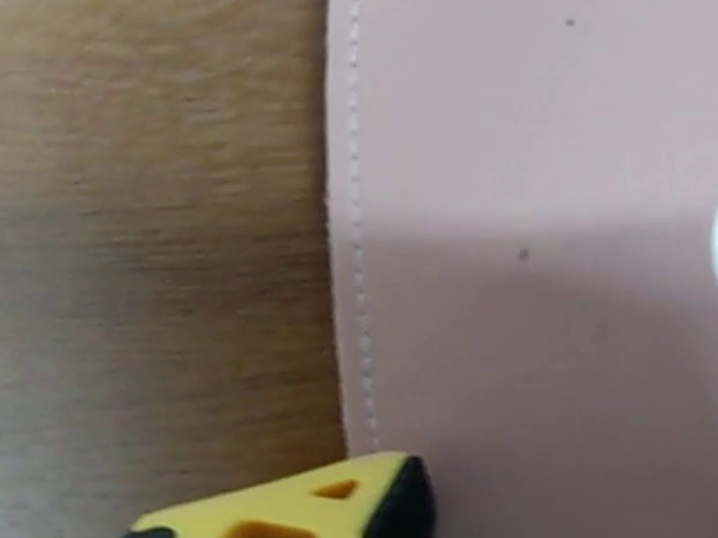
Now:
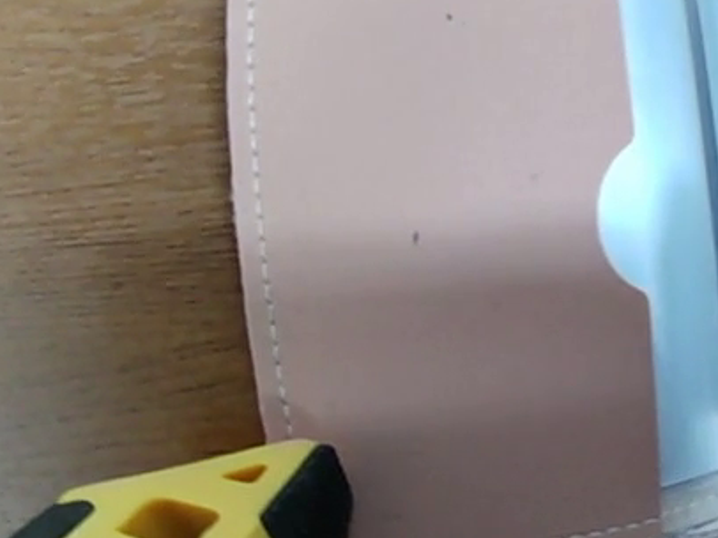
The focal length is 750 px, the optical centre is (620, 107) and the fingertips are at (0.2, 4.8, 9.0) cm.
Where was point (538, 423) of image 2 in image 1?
[633, 448]
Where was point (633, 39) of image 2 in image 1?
out of view
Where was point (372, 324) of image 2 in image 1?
[470, 338]
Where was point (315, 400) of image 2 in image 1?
[404, 413]
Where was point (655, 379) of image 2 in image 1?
out of view
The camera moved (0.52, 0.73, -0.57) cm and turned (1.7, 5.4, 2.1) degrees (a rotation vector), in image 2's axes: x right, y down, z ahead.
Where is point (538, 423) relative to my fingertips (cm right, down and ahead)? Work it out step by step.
Same point in image 1: (633, 448)
Lens distortion: too large to triangulate
Estimated depth ≈ 10.4 cm
Right of the camera ≈ -1.2 cm
Down from the camera ≈ 4.7 cm
Offset = (right, down, depth) - fingertips = (-1.2, 4.7, 10.4) - (0.2, 4.8, 9.0) = (-1.4, -0.1, 1.4) cm
Between the fingers? maybe
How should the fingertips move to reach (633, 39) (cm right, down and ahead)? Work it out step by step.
Same point in image 1: out of view, so can't triangulate
Estimated depth ≈ 11.9 cm
Right of the camera = (x - centre x) * depth / focal length = (633 - 620) * 11.9 / 750 = 0.2 cm
Down from the camera = (y - centre y) * depth / focal length = (39 - 107) * 11.9 / 750 = -1.1 cm
Offset = (right, down, depth) - fingertips = (0.2, -1.1, 11.9) - (0.2, 4.8, 9.0) = (0.0, -5.9, 2.9) cm
Between the fingers? no
